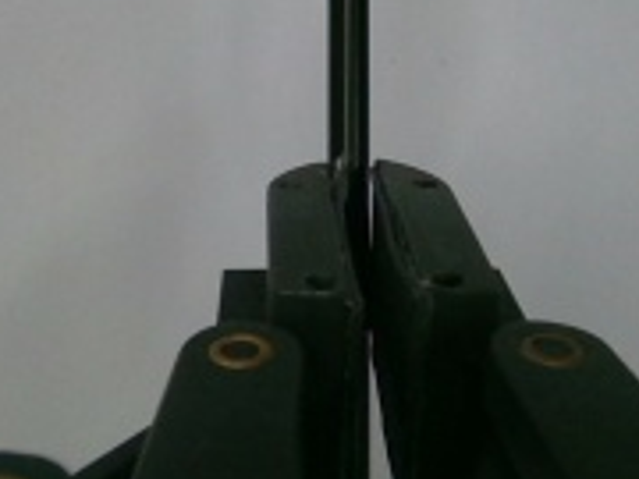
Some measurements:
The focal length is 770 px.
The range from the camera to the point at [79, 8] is 16.0 centimeters.
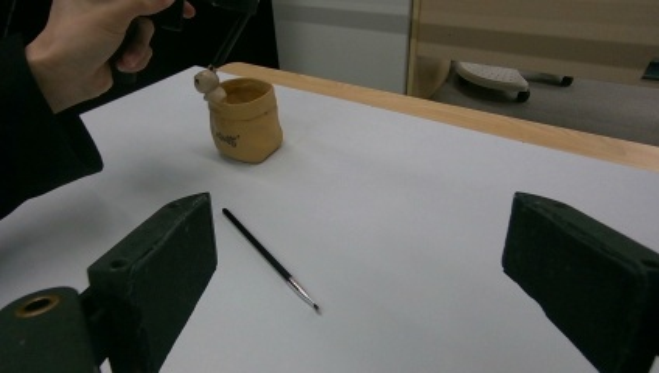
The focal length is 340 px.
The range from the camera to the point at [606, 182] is 33.0 centimeters.
